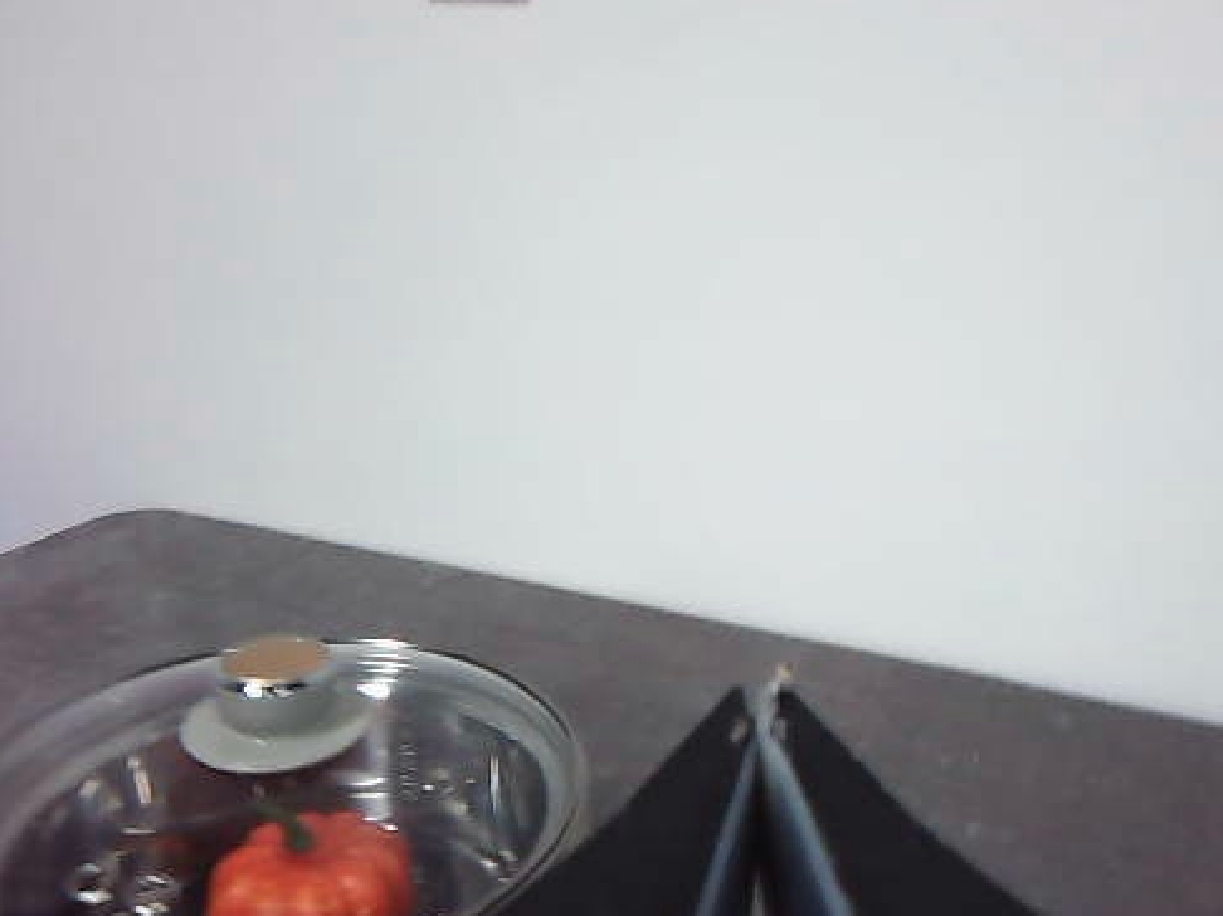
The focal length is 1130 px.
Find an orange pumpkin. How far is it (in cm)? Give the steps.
Position in the image: (308, 874)
Edge pixels: (211, 875), (412, 870)
Size in the image = sqrt((412 - 211)^2 + (875 - 870)^2) = 201 px
True size ≈ 7.9 cm
Depth = focal length * true size / size in the image = 1130 * 7.9 / 201 = 44.4 cm
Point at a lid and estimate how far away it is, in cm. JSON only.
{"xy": [265, 788], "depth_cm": 43.5}
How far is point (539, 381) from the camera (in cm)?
91.8
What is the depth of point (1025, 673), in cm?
85.7
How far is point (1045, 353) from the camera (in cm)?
77.4
